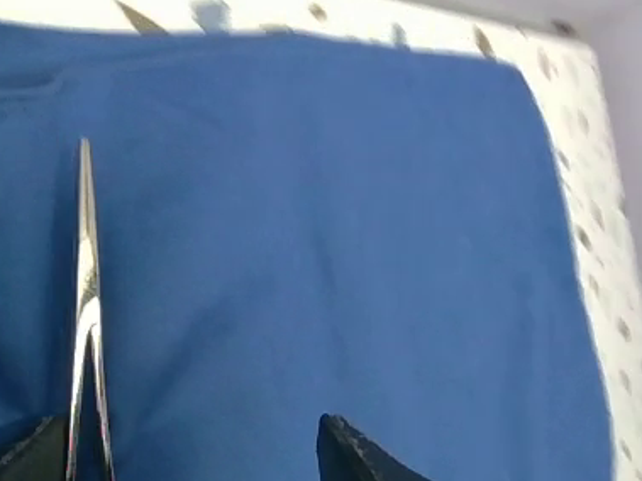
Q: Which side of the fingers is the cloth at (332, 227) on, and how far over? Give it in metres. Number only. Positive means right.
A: 0.046
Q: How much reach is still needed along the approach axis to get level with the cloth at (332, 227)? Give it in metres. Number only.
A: 0.098
